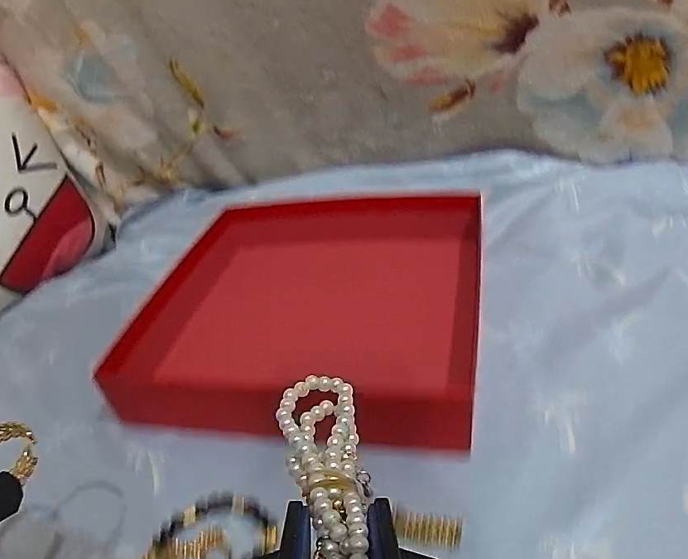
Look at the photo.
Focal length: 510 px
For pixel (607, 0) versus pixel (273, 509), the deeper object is pixel (607, 0).
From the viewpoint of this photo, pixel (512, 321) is 35.8 cm away.
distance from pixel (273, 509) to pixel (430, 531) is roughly 8.6 cm
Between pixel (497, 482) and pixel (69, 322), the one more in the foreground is pixel (497, 482).
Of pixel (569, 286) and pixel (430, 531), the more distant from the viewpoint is pixel (569, 286).
